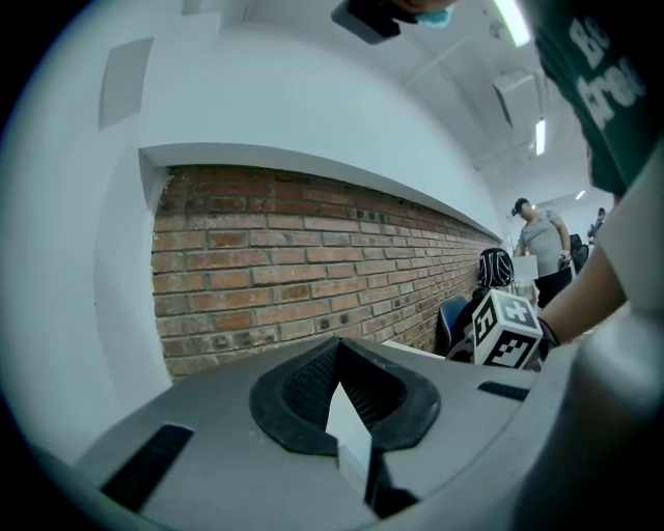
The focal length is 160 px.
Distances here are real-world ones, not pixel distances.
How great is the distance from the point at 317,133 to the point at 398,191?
0.45m

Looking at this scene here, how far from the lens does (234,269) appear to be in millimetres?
407

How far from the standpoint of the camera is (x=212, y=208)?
1.286ft

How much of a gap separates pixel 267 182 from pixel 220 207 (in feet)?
0.59

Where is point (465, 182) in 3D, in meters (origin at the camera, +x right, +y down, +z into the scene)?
(1.365, -0.858, 1.238)

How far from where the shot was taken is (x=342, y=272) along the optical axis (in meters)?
0.57

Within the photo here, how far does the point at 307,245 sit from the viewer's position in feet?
1.72

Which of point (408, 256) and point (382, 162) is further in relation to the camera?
point (408, 256)

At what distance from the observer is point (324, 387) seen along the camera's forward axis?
0.275 feet

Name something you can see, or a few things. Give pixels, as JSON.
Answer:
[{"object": "person", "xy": [538, 244]}]

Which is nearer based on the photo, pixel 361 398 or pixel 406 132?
pixel 361 398

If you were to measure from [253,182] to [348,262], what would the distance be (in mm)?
444

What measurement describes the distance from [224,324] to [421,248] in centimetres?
98.6

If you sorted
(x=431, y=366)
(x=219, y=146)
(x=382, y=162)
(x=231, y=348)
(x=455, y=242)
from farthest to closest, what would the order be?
(x=455, y=242) > (x=382, y=162) > (x=231, y=348) > (x=219, y=146) > (x=431, y=366)

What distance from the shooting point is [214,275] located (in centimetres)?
37.7

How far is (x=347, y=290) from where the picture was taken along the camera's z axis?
0.57 meters

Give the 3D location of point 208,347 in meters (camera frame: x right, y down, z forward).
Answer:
(-0.352, 0.235, 0.336)

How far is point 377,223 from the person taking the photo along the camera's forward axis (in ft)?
2.29
